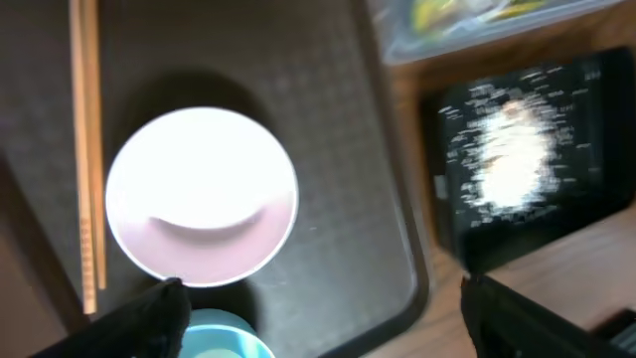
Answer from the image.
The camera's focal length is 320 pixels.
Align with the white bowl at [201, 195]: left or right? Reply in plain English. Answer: Left, I think.
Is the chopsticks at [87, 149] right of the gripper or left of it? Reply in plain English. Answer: Left, that's it.
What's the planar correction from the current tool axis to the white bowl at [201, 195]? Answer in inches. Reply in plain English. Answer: Shift 3.7 inches left and 2.0 inches down.
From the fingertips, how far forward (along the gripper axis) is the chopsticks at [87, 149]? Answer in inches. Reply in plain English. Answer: 5.5 inches forward.
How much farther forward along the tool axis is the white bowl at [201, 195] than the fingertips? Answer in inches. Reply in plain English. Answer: The white bowl at [201, 195] is 5.9 inches ahead.
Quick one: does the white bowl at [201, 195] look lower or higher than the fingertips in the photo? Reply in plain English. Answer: In the photo, the white bowl at [201, 195] appears higher than the fingertips.
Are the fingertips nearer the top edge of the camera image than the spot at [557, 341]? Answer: Yes.
